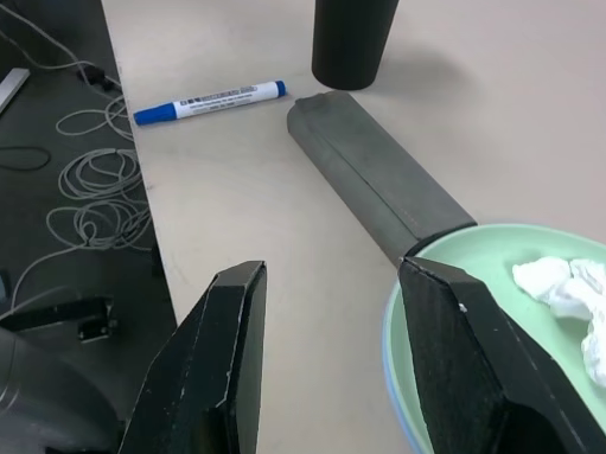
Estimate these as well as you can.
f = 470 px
For the black cup at [358, 14] and the spot at [427, 178], how much farther from the camera is the first in centimetres?

5 cm

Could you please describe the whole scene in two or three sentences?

A dark two-fingered gripper is held over a pale tabletop, with one finger over the edge of a light green dish that has a crumpled white item in it. Also on the table are a blue and white marker, a long dark grey object and a black cylindrical object that looks like a cup. To the left, light-coloured cables lie coiled on the dark floor.

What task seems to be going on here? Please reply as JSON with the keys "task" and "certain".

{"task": "possibly moving items on a tabletop into or out of a dish with a gripper", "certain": false}

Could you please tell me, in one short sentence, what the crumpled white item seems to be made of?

It seems to be made of soft tissue paper or thin cloth.

Distance of the spot at [434, 134] from the lens in centimetres?

35 cm

